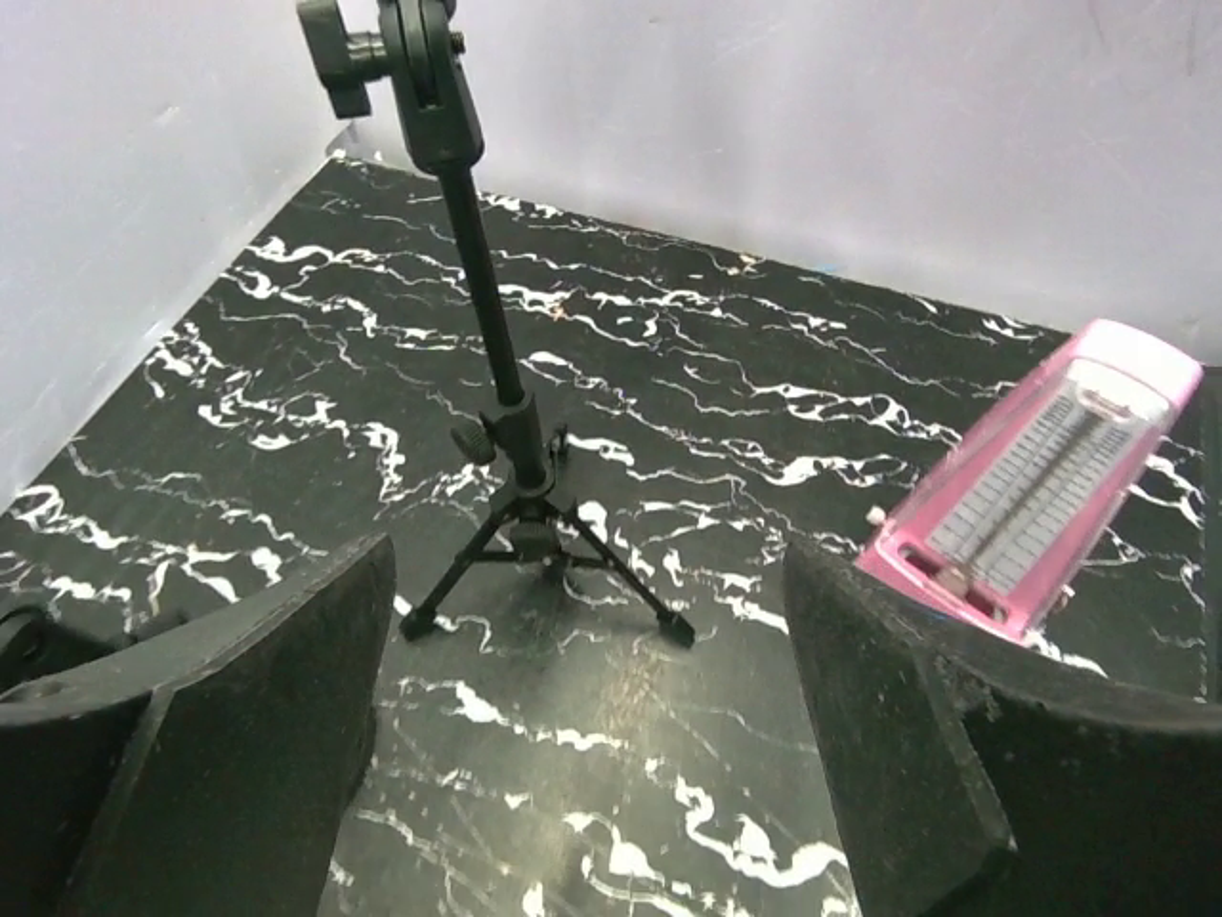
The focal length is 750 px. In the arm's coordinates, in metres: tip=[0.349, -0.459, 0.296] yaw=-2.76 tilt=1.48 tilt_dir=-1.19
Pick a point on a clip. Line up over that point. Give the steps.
Clip: pixel (411, 77)
Where the gripper would land: (615, 812)
Gap right in the image: about -0.043 m
Gap up in the image: about 0.113 m
Image right, in the arm's axes = (cos(yaw), sin(yaw)) = (cos(-2.76), sin(-2.76)) = (-0.928, -0.372)
Image up, in the arm's axes = (-sin(yaw), cos(yaw)) = (0.372, -0.928)
Move = gap right * image right + gap up * image up = -0.043 * (-0.928, -0.372) + 0.113 * (0.372, -0.928) = (0.082, -0.089) m
Goal = tip + move = (0.349, -0.459) + (0.082, -0.089) = (0.431, -0.548) m
Length of the move = sqrt(0.082^2 + (-0.089)^2) = 0.121 m
Lined up already (within 0.02 m)? 0.121 >= 0.02, so no
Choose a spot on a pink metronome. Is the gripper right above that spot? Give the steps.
Pink metronome: pixel (1041, 478)
Where the gripper would land: (615, 812)
Gap right in the image: about 0.174 m
Gap up in the image: about 0.094 m
Image right, in the arm's axes = (cos(yaw), sin(yaw)) = (cos(-2.76), sin(-2.76)) = (-0.928, -0.372)
Image up, in the arm's axes = (-sin(yaw), cos(yaw)) = (0.372, -0.928)
Move = gap right * image right + gap up * image up = 0.174 * (-0.928, -0.372) + 0.094 * (0.372, -0.928) = (-0.127, -0.152) m
Goal = tip + move = (0.349, -0.459) + (-0.127, -0.152) = (0.222, -0.611) m
Length of the move = sqrt((-0.127)^2 + (-0.152)^2) = 0.198 m
Lined up (within 0.02 m)? 0.198 >= 0.02, so no
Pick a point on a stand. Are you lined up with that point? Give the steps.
Stand: pixel (501, 363)
Where the gripper would land: (615, 812)
Gap right in the image: about -0.038 m
Gap up in the image: about 0.123 m
Image right, in the arm's axes = (cos(yaw), sin(yaw)) = (cos(-2.76), sin(-2.76)) = (-0.928, -0.372)
Image up, in the arm's axes = (-sin(yaw), cos(yaw)) = (0.372, -0.928)
Move = gap right * image right + gap up * image up = -0.038 * (-0.928, -0.372) + 0.123 * (0.372, -0.928) = (0.081, -0.100) m
Goal = tip + move = (0.349, -0.459) + (0.081, -0.100) = (0.430, -0.559) m
Length of the move = sqrt(0.081^2 + (-0.100)^2) = 0.129 m
Lined up (within 0.02 m)? 0.129 >= 0.02, so no
